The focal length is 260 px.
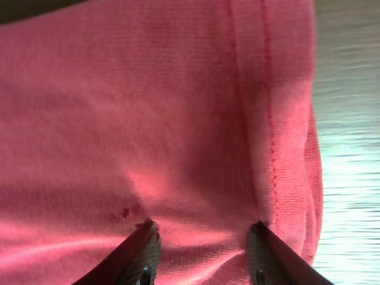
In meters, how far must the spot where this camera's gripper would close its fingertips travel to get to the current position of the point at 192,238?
0.007

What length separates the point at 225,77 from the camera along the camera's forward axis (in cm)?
7.4

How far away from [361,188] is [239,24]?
0.07 m

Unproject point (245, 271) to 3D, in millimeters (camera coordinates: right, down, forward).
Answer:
(23, 52, 103)

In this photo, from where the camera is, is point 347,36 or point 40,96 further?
point 40,96

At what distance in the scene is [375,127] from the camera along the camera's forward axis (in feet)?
0.24

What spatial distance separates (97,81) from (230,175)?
0.168ft

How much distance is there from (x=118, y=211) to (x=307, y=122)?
0.240ft

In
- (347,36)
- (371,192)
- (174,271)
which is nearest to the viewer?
(347,36)

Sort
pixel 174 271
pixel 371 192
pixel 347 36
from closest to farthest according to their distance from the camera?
pixel 347 36
pixel 371 192
pixel 174 271

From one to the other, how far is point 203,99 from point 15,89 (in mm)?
60

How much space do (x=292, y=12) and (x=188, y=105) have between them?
38 mm

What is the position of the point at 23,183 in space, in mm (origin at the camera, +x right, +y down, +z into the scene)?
(-62, 15, 99)

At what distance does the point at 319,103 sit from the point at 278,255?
4.4 centimetres

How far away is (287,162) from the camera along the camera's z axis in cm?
8.2

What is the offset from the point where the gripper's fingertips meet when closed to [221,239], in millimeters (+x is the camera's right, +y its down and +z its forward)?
(8, 3, 4)

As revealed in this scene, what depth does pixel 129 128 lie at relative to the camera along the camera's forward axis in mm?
84

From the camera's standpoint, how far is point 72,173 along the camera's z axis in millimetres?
95

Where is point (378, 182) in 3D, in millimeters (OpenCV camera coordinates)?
(63, 13, 82)

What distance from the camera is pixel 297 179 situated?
0.09 metres

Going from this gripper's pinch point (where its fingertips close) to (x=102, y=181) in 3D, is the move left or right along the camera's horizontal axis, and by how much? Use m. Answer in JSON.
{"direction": "left", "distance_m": 0.036}

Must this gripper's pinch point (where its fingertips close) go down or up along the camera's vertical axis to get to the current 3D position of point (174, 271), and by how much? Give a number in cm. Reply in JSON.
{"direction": "down", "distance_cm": 1.9}

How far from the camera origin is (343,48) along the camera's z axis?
0.209 ft

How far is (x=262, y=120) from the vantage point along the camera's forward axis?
7.7 centimetres

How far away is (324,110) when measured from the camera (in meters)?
0.07
